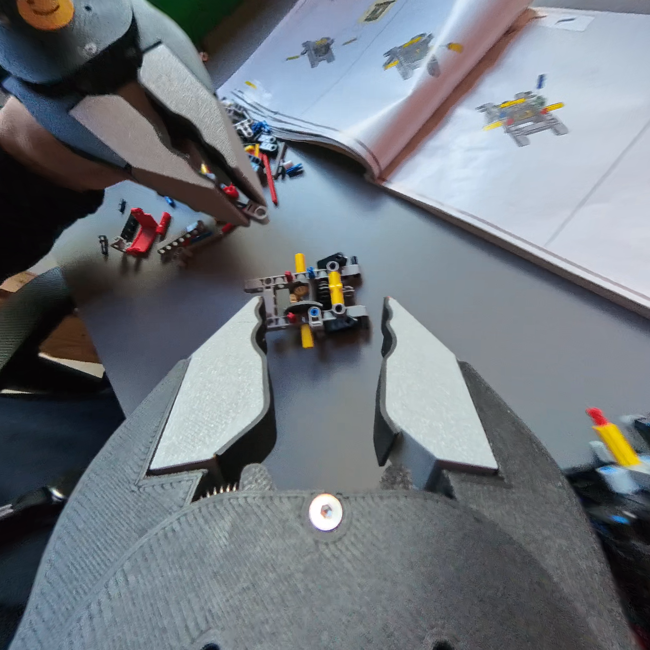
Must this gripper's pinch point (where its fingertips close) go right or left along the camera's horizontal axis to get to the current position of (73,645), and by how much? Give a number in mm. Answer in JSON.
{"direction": "left", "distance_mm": 33}

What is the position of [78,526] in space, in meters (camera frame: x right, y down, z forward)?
(-0.046, 0.038, 0.051)

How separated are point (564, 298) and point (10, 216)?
405 millimetres

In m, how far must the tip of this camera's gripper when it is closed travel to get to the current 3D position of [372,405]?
0.075

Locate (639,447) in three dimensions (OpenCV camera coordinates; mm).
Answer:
(149, 58, 129)

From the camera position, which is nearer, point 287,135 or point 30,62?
point 30,62

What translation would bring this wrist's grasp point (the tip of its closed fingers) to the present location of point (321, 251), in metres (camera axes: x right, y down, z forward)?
(-0.002, -0.045, 0.066)

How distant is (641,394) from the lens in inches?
5.39

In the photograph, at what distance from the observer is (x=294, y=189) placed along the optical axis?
246 mm

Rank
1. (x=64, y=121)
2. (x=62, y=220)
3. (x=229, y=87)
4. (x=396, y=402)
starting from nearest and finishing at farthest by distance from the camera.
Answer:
(x=396, y=402) → (x=64, y=121) → (x=62, y=220) → (x=229, y=87)

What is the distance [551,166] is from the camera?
0.585 feet

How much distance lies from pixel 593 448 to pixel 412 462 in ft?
0.433

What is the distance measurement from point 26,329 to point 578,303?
51.8 cm

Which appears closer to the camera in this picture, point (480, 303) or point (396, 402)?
point (396, 402)

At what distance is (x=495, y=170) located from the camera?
7.44 inches

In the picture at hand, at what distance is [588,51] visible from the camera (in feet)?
0.634

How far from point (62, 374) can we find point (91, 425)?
23.8 cm

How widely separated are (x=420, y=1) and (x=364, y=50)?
53 mm

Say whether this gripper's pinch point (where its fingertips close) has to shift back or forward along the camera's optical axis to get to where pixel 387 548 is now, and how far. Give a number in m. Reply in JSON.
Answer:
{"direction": "back", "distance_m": 0.107}

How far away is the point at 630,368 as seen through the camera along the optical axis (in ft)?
0.462

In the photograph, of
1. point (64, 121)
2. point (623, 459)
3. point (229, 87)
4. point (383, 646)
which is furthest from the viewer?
point (229, 87)

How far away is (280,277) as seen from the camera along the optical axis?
191mm

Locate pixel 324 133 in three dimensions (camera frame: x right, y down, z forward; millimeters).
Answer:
(0, -153, 218)

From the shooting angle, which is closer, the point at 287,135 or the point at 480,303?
the point at 480,303

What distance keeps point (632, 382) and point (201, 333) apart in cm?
27.8

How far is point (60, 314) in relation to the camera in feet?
1.073

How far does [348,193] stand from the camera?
22.7cm
